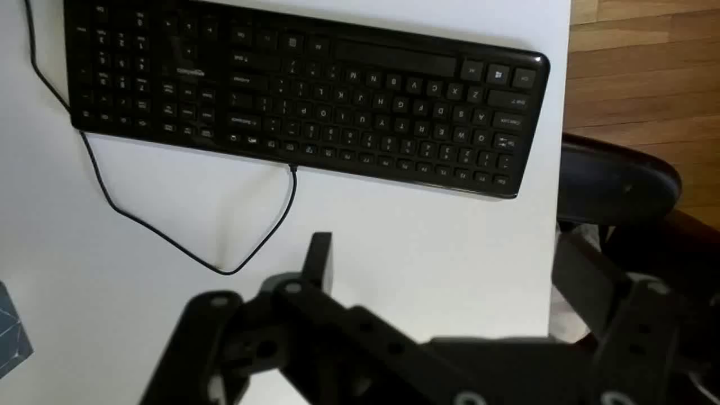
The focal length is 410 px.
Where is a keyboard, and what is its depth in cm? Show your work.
Position in the image: (309, 95)
Edge pixels: (66, 55), (535, 127)
Span in the image = sqrt((535 - 66)^2 + (127 - 55)^2) = 474 px
Real span ≈ 44.9 cm
Distance = focal length * real span / span in the image = 410 * 44.9 / 474 = 38.8 cm
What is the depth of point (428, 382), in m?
0.073
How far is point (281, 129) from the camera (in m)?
0.403
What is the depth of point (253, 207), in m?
0.456
